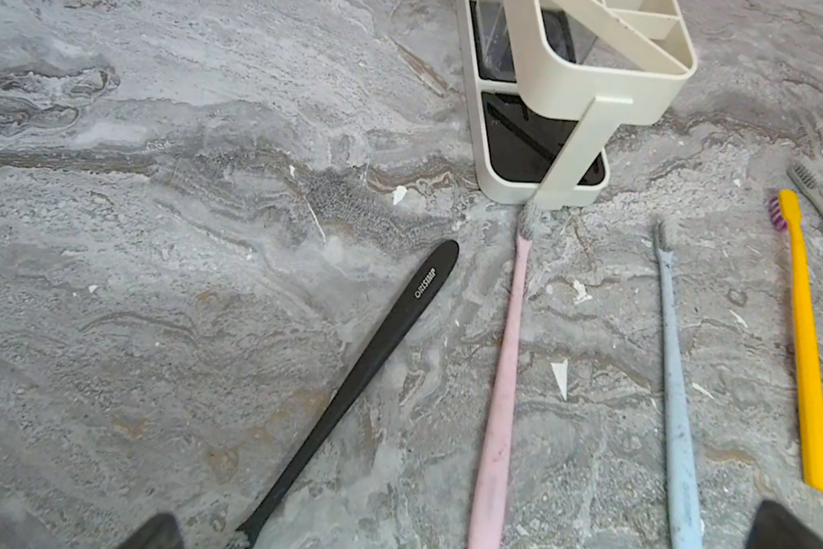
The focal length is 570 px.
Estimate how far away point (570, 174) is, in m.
0.319
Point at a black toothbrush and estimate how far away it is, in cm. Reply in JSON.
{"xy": [356, 381], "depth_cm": 27.2}
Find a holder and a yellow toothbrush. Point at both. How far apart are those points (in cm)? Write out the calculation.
Holder: at (611, 78), depth ≈ 25.6 cm
Yellow toothbrush: at (809, 356), depth ≈ 32.8 cm
Gap in the image plane ≈ 19.0 cm
Depth gap = 32.8 − 25.6 = 7.2 cm
Total distance = √(gap in the image plane² + depth gap²) = √(19.0² + 7.2²) = 20.3 cm
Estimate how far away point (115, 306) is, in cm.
27.1
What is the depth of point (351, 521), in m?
0.251
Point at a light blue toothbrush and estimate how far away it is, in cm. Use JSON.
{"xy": [675, 394], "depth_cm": 30.4}
